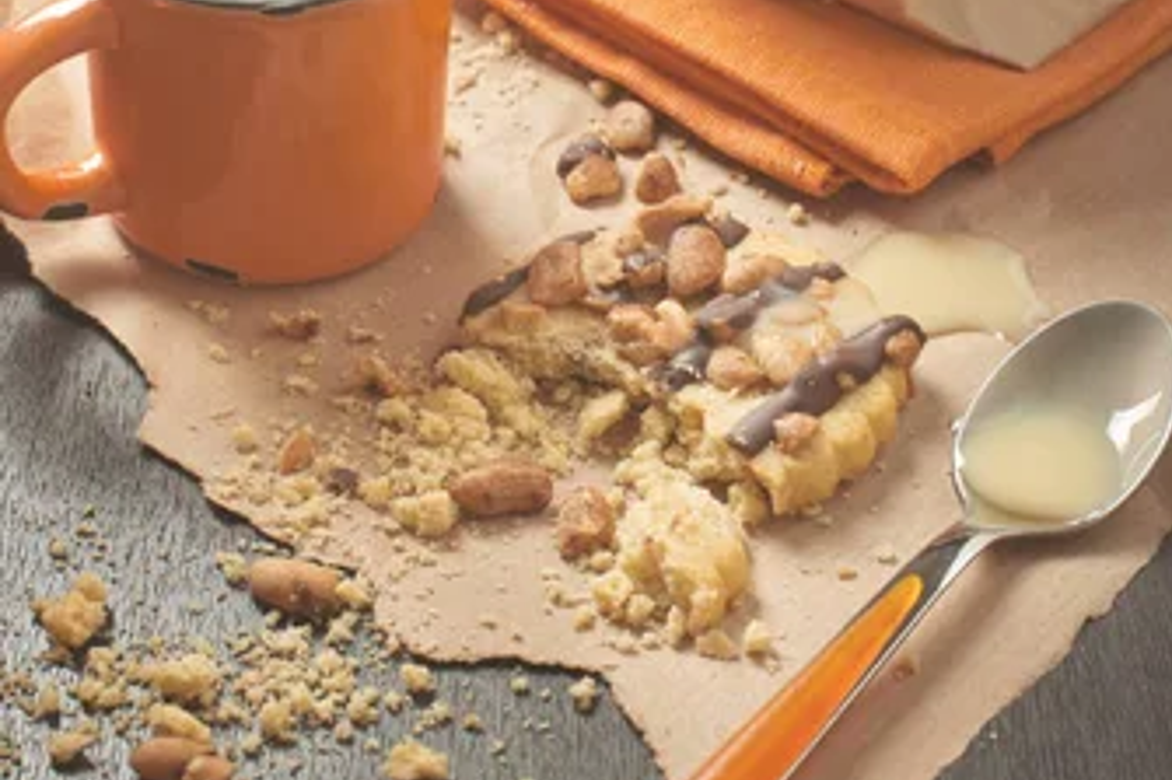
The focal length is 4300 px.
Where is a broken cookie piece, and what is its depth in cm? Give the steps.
Location: (673, 557)
Edge pixels: (669, 634), (687, 480)
Size in pixels = sqrt((687 - 669)^2 + (634 - 480)^2) = 155 px
Real size: about 2.3 cm
Distance from the camera = focal length * real size / size in pixels = 4300 * 2.3 / 155 = 63.8 cm
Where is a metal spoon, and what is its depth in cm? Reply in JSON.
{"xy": [802, 715], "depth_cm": 61.1}
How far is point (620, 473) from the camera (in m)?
0.66
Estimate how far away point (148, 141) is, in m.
0.68
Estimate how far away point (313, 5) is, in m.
0.66
